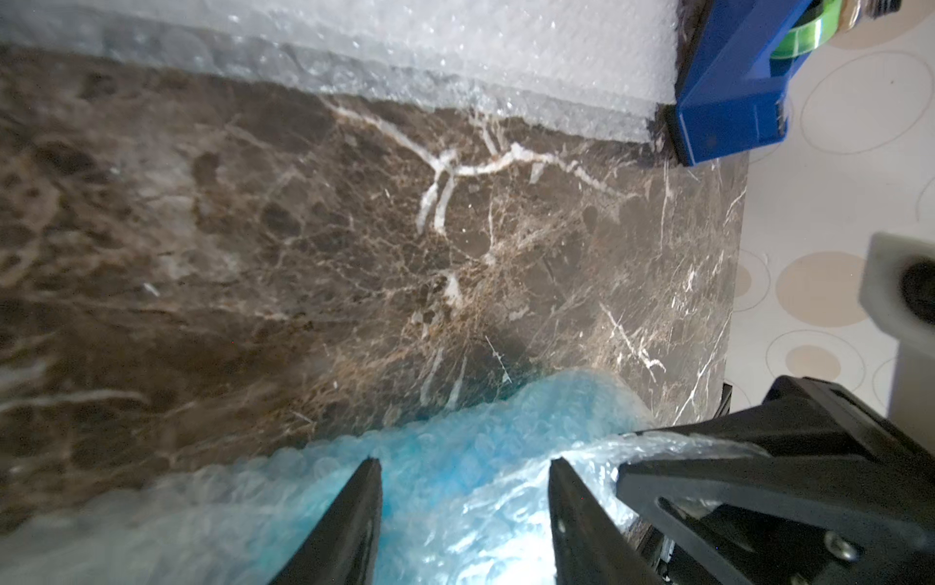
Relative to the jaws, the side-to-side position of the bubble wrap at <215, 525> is 2.9in to the left.
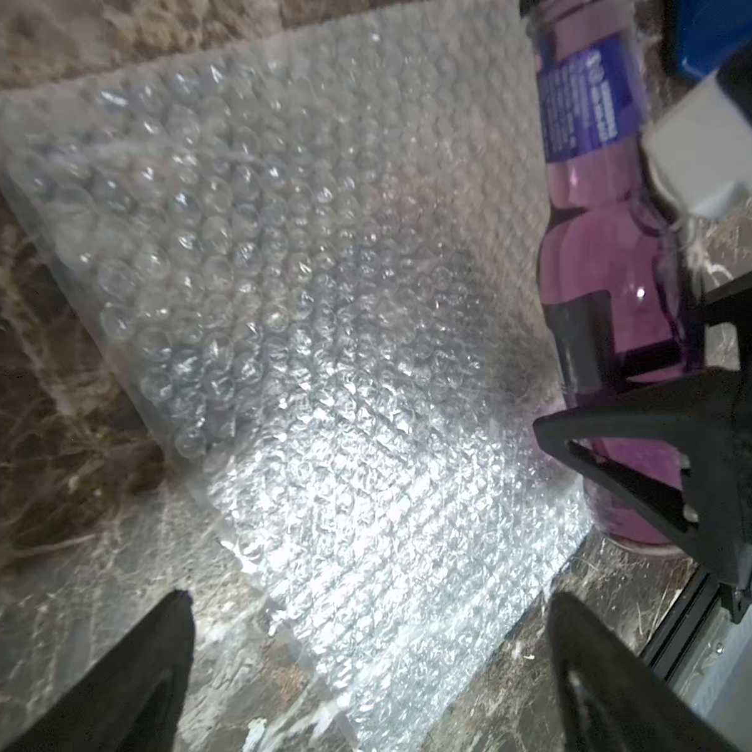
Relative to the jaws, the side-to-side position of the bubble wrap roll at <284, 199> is 1.1in to the left.
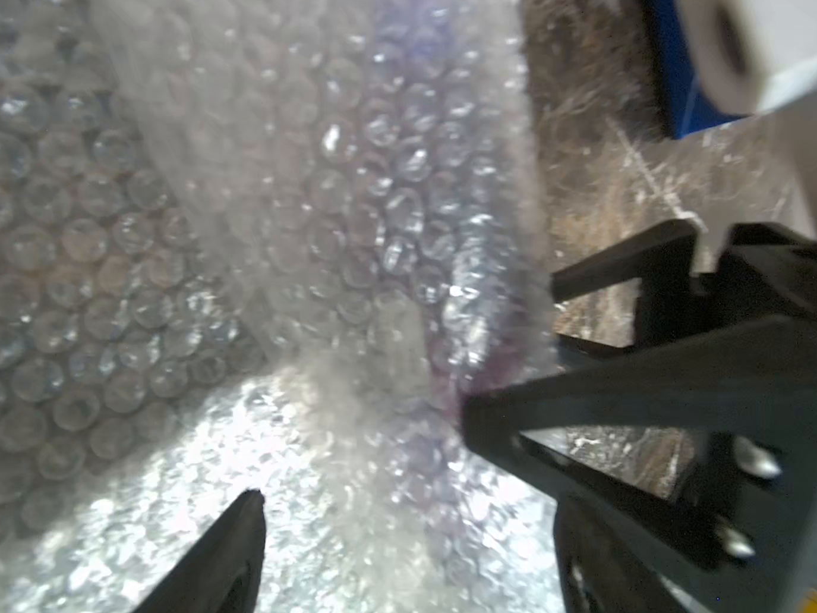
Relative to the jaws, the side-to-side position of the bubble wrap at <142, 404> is 2.9in to the left.
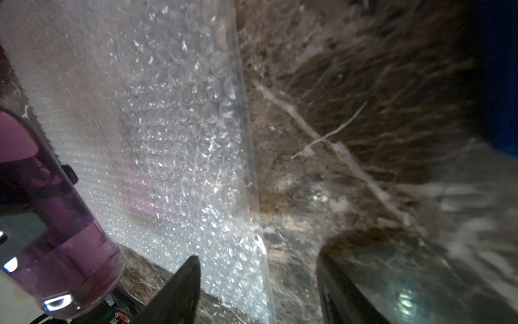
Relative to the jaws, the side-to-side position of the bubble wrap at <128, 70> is 3.4in to the left.
